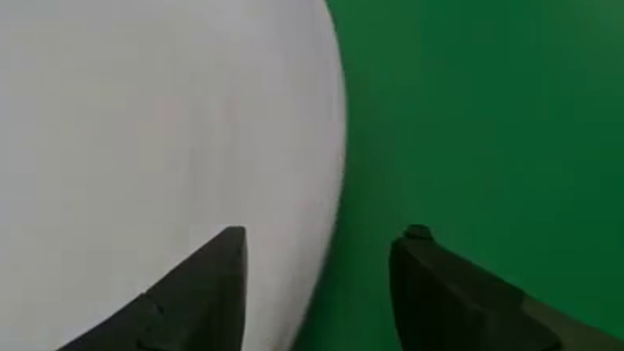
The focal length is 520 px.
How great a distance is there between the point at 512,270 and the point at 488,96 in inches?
2.23

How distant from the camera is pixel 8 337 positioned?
137mm

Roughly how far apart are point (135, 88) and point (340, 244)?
0.284ft

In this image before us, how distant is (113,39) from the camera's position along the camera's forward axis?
0.593 ft

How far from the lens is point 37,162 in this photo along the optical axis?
161mm

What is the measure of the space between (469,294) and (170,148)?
4.35 inches

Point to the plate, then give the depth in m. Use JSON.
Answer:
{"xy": [28, 106], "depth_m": 0.170}

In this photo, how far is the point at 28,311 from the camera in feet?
0.458

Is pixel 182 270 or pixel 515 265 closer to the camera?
pixel 182 270

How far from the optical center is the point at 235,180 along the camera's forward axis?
0.153 m

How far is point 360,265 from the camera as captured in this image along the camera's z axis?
0.476ft

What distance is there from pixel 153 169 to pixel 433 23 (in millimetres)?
108

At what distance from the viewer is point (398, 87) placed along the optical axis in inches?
6.78

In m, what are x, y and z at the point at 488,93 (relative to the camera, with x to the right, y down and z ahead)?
(0.056, -0.026, 0.169)

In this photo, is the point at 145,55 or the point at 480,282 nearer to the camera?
the point at 480,282

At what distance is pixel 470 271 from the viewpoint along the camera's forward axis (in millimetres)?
86

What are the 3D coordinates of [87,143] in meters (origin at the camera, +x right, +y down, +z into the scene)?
(-0.073, -0.010, 0.163)
